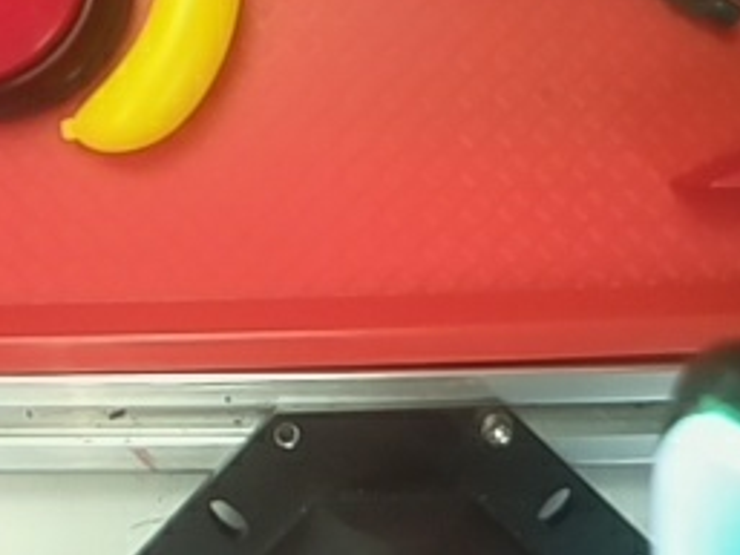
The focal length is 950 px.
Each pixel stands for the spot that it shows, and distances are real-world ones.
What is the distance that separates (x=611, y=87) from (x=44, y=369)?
0.190 metres

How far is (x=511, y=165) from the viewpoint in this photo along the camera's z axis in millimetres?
292

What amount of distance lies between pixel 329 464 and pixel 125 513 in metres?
0.067

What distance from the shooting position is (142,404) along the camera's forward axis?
289 mm

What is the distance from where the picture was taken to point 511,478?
0.922 ft

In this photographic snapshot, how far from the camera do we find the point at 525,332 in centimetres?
28.4

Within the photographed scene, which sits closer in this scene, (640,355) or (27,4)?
(27,4)

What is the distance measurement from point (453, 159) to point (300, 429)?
0.092 metres

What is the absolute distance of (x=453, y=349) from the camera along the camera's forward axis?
11.19 inches

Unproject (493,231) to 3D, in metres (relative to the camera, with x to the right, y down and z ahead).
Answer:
(0.038, -0.014, 0.293)

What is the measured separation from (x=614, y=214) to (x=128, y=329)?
151 millimetres

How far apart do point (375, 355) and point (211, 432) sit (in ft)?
0.182

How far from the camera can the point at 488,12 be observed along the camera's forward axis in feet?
0.942

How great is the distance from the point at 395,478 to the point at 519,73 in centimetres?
12.6

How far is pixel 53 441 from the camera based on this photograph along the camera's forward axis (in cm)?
28.9

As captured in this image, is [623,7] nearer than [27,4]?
No

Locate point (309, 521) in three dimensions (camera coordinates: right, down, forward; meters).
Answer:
(-0.017, 0.068, 0.270)

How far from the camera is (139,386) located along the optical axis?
28.8 centimetres

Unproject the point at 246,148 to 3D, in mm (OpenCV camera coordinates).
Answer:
(-37, -39, 285)

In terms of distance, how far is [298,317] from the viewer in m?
0.285
